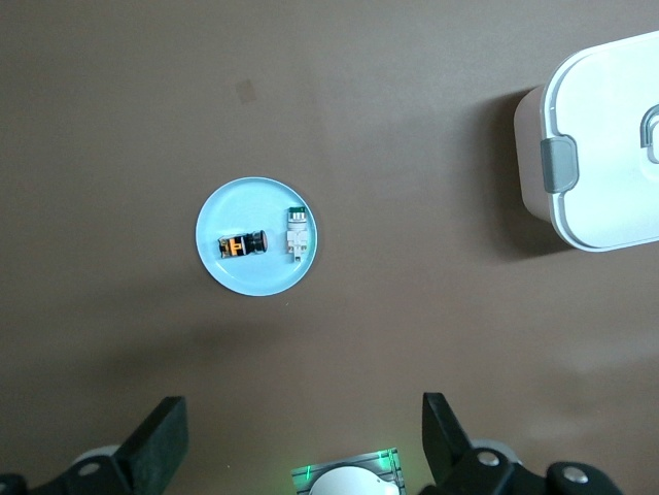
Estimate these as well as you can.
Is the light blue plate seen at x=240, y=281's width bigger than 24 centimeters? no
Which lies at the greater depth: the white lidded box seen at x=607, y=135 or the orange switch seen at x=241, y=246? the orange switch
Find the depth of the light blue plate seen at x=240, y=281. about 63.6 centimeters
